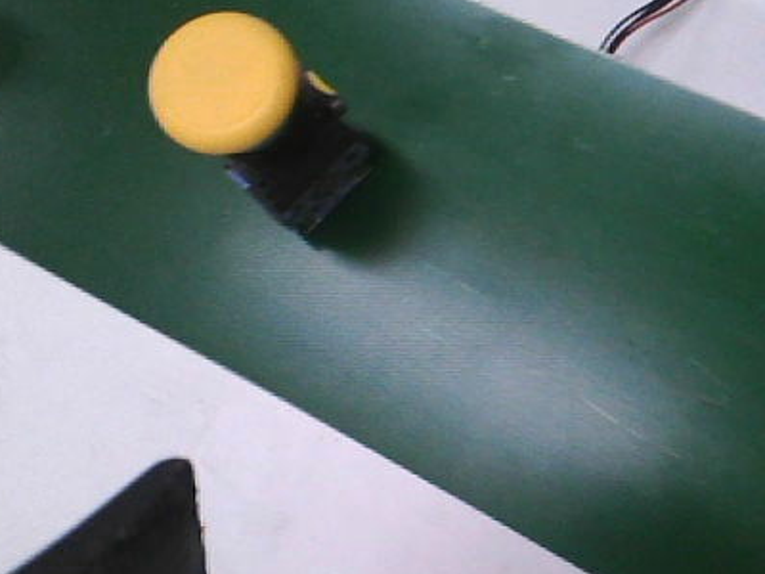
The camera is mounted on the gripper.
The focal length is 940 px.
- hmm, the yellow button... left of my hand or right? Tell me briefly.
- Left, no doubt.
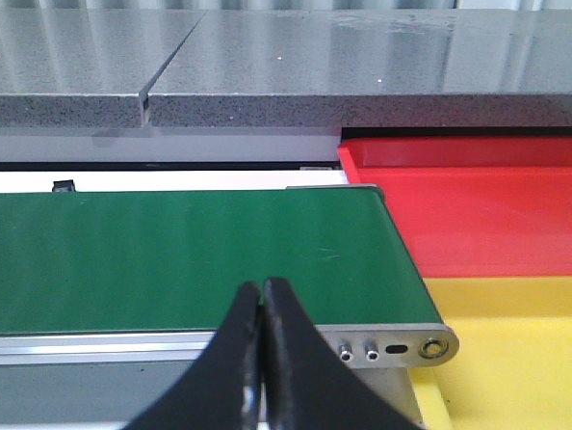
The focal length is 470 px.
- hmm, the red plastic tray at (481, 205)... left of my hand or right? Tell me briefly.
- Right, no doubt.
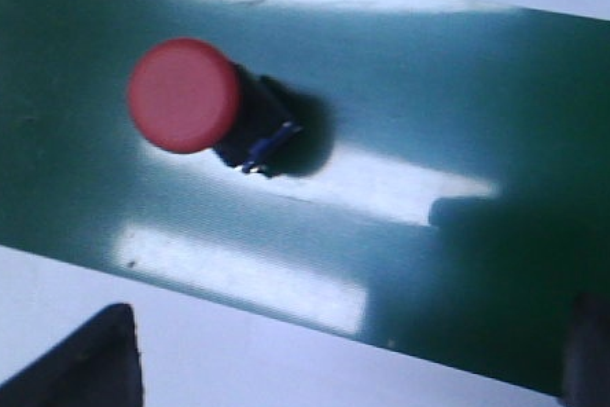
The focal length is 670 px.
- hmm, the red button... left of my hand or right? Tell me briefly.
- Left, no doubt.
